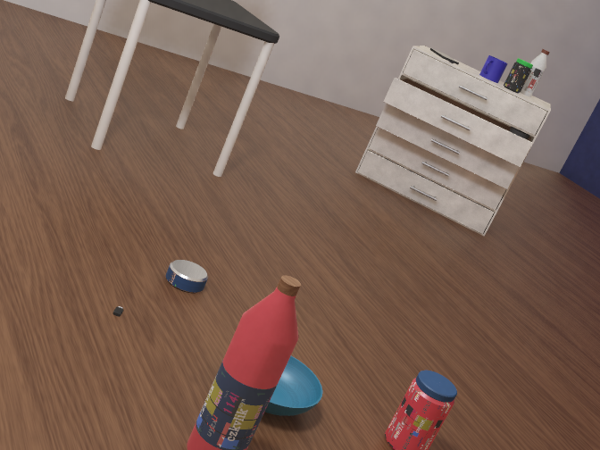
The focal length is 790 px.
Q1. Okay, the bottle seen at x=249, y=372 versus the can seen at x=187, y=276: which one's closer to the camera? Answer in JSON.
A1. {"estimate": "bottle"}

Q2. How far are the spot at pixel x=270, y=416 and the bottle seen at x=249, y=372 from each other, in m? Answer in JSON.
A2. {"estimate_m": 0.27}

Q3. Tell me the distance from the viewpoint to the jar seen at x=421, y=412. [m] Answer in JSON.
A3. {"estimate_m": 1.38}

Q4. What's the range from the camera to the spot at pixel x=291, y=404, in m? Answer in JSON.
A4. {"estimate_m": 1.42}

Q5. distance camera the spot at pixel x=266, y=240
[m] Answer in JSON.
A5. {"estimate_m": 2.10}

Q6. How much extra depth does the spot at pixel x=517, y=265 have over the spot at pixel x=399, y=439, in m? Answer in JSON.
A6. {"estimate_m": 1.44}

